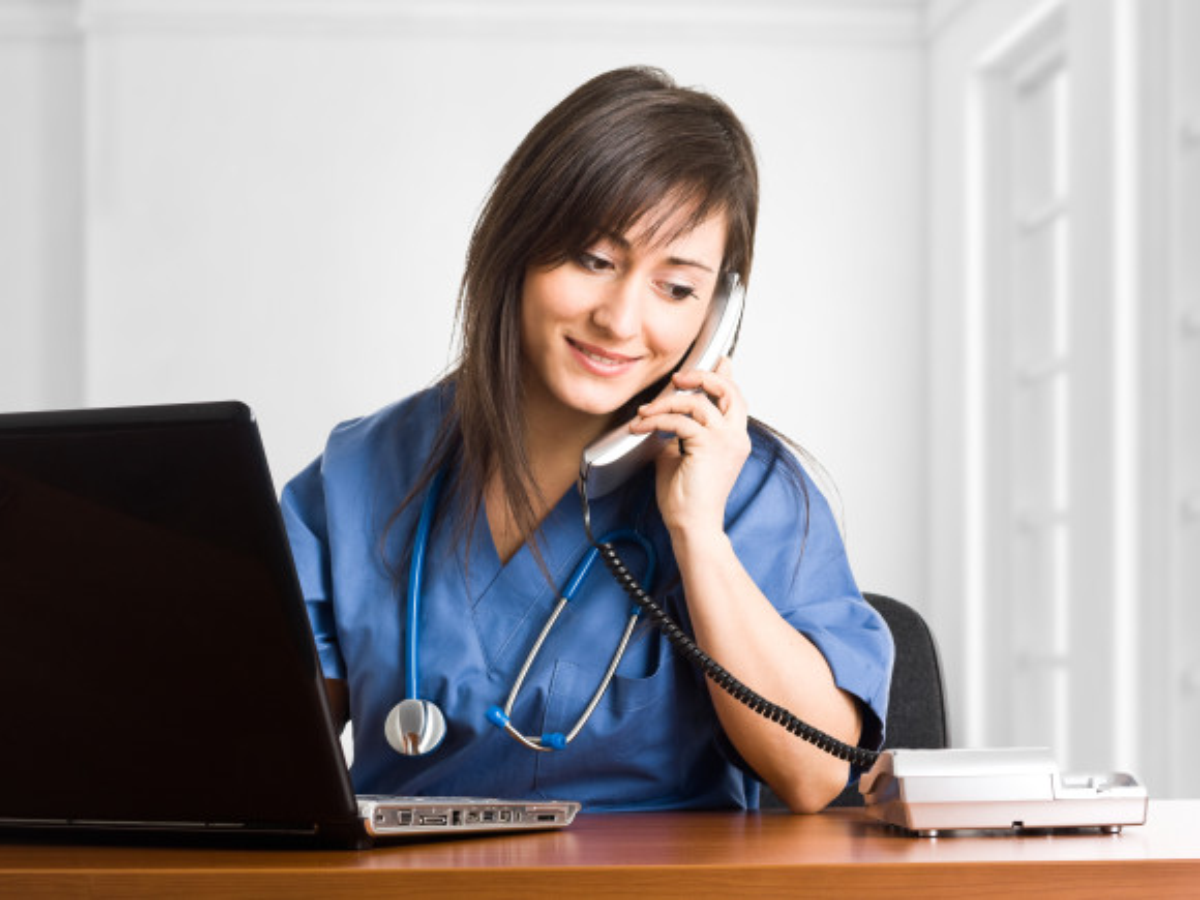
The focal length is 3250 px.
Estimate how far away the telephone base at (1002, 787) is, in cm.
203.2
